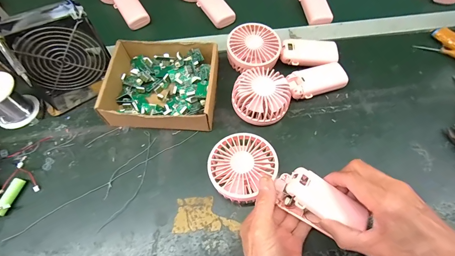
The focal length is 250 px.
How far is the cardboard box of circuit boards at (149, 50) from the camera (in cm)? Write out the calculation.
Edges: (100, 87), (217, 87)
Real size ≈ 18.7 cm
Apparent size = 217 - 100 = 117 px
Distance = focal length · real size / apparent size = 250 · 18.7 / 117 = 40.0 cm
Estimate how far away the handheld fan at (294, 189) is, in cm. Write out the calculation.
Edges: (209, 154), (369, 216)
Real size ≈ 21.1 cm
Apparent size = √((369 - 209)² + (216 - 154)²) = 172 px
Distance = focal length · real size / apparent size = 250 · 21.1 / 172 = 30.7 cm
